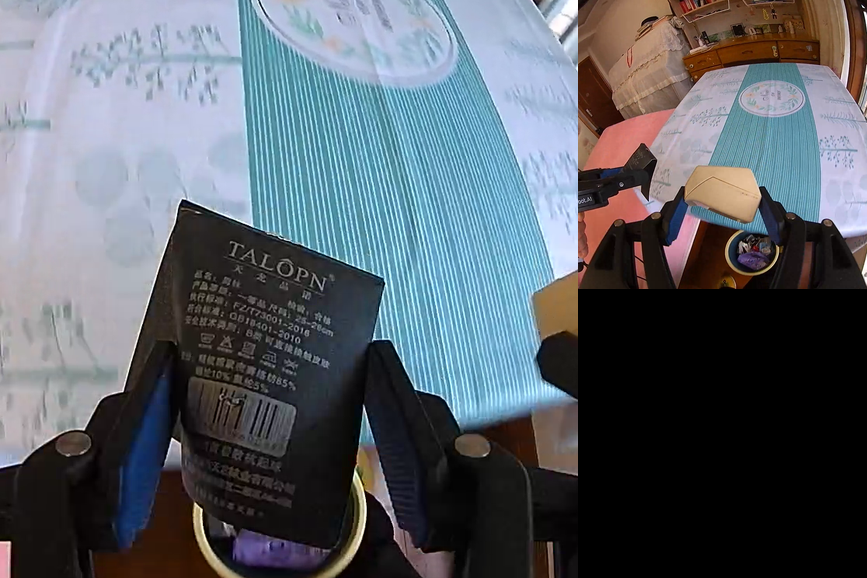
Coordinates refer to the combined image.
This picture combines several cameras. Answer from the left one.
Exceeds 11 cm in width: the black printed packet @ 264,370?
1: Yes
2: No
2
